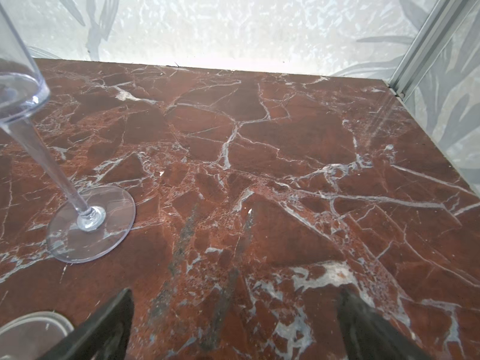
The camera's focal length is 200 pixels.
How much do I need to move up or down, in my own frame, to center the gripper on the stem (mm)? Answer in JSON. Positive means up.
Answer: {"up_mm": 64}
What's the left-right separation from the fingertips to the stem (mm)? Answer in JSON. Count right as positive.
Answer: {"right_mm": -106}
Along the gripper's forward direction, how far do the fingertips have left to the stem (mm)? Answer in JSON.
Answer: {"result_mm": 42}
